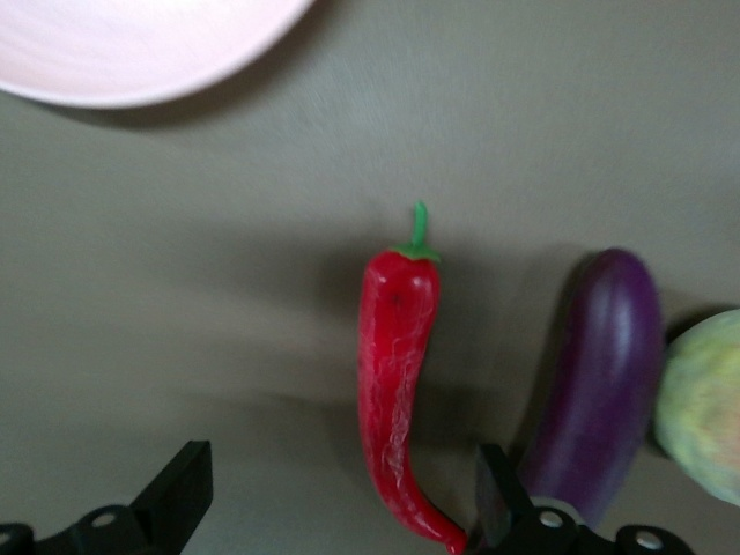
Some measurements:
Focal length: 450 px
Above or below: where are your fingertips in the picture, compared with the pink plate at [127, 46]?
The fingertips appear below the pink plate at [127, 46] in the picture.
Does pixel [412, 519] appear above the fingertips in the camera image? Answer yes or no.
No.
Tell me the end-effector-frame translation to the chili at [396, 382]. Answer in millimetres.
Measured from the fingertips in the end effector's frame, the chili at [396, 382] lies 19 mm to the right, 20 mm up and 20 mm forward.
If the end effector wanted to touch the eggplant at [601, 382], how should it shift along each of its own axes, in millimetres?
The fingertips will meet the eggplant at [601, 382] after a gripper-frame move of 102 mm to the right, 21 mm up and 17 mm forward.
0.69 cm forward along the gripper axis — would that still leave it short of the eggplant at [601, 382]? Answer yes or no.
Yes
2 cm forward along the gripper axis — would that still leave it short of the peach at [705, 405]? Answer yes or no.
No
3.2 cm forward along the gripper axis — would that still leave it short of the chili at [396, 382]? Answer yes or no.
No
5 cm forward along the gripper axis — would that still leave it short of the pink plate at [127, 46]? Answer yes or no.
No
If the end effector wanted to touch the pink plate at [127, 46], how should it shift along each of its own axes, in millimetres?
It's 84 mm to the left, 151 mm up and 18 mm forward.
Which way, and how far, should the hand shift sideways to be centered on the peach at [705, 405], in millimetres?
138 mm to the right or so.
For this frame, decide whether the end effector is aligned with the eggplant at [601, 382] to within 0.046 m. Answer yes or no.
No
